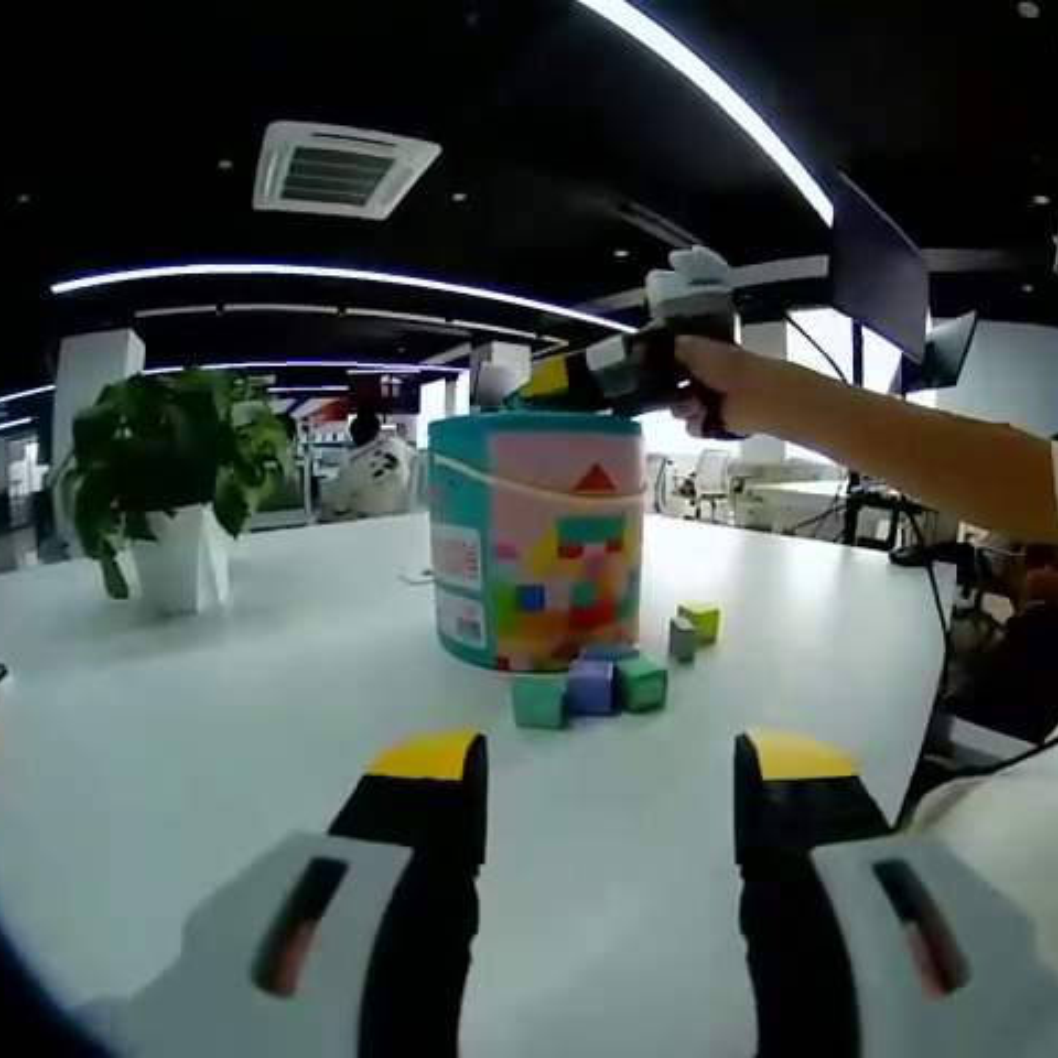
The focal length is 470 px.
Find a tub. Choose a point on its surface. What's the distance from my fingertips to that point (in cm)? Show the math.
Where the fingertips would meet: pixel (591, 716), depth ≈ 12.4 cm
Tub: pixel (536, 541), depth ≈ 34.0 cm
Forward = object depth - fingertip depth = 34.0 - 12.4 = 21.6 cm
Right of the fingertips ≈ -4.4 cm
Down from the fingertips ≈ -4.7 cm
Total distance = √(forward² + right² + down²) = √(21.6² + (-4.4)² + (-4.7)²) = 22.5 cm
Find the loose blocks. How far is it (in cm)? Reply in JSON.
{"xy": [591, 686], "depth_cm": 29.7}
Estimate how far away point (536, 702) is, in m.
0.282
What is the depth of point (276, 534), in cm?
88.2
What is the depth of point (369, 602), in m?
0.500
